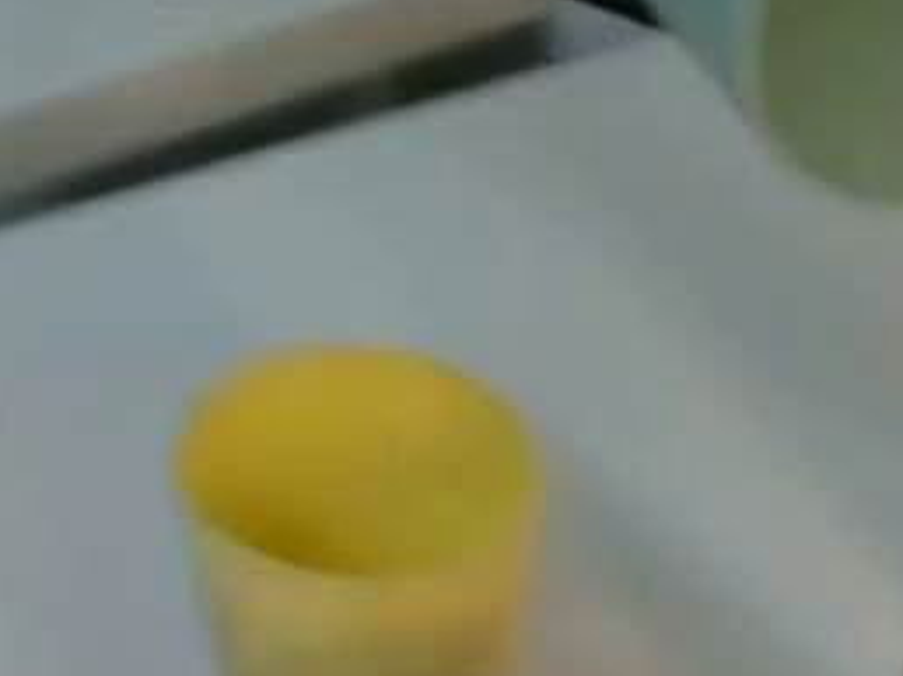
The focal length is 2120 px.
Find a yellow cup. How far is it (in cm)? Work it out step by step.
Position in the image: (358, 485)
Opposite edges: (206, 599), (536, 519)
Size in pixels = √((536 - 206)² + (599 - 519)²) = 340 px
Actual size ≈ 7.2 cm
Distance from the camera = focal length · actual size / size in pixels = 2120 · 7.2 / 340 = 44.9 cm
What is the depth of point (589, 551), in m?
0.563
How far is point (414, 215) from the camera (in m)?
0.704
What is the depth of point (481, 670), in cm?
46.5
